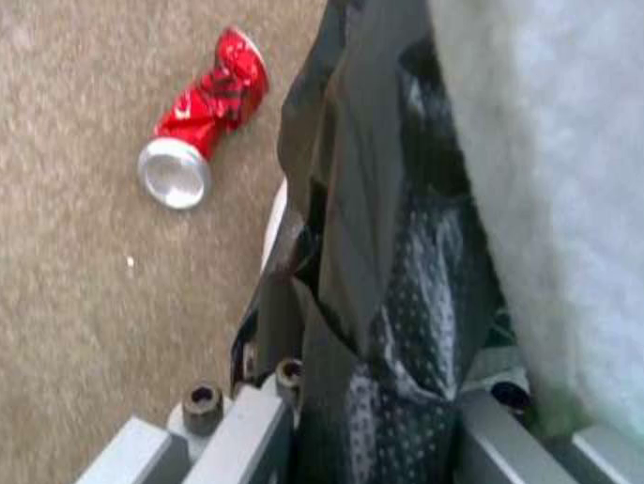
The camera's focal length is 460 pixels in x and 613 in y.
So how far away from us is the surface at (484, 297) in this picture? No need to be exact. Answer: Approximately 8 centimeters.
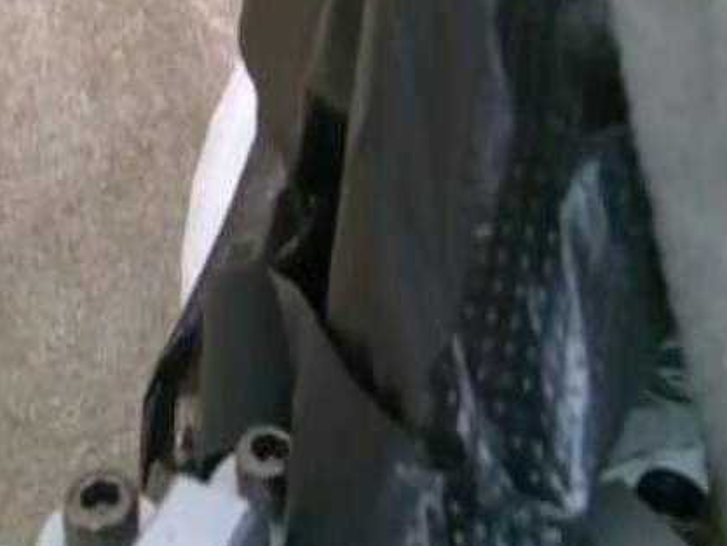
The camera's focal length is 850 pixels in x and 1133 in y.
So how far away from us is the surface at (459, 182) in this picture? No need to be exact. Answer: Approximately 7 centimeters.
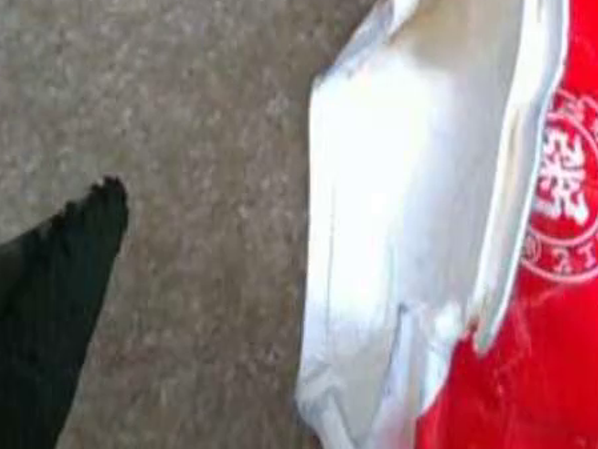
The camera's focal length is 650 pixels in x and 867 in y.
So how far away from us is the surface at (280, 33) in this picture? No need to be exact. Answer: Approximately 20 centimeters.
